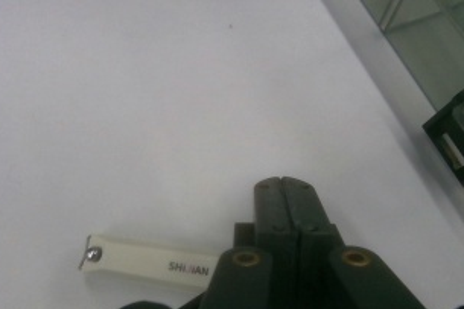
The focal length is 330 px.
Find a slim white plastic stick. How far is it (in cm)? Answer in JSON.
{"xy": [175, 267], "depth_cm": 9.2}
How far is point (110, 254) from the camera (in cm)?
10.3
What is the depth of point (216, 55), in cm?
13.4
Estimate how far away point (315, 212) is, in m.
0.082
